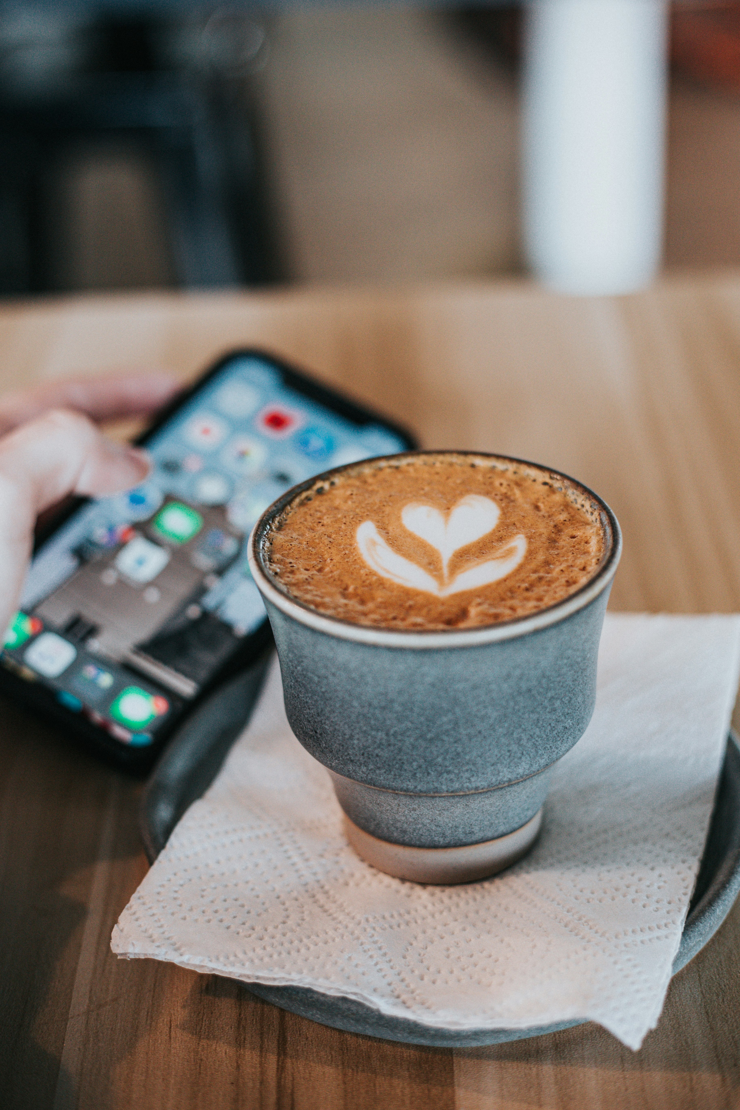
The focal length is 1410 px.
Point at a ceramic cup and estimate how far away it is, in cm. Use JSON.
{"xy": [438, 718], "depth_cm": 32.0}
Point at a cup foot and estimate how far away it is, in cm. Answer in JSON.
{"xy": [444, 858], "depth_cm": 35.5}
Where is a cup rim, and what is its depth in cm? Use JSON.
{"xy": [431, 635], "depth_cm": 30.6}
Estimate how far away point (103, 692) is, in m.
0.43
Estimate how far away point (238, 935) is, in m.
0.34
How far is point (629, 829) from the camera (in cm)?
36.7
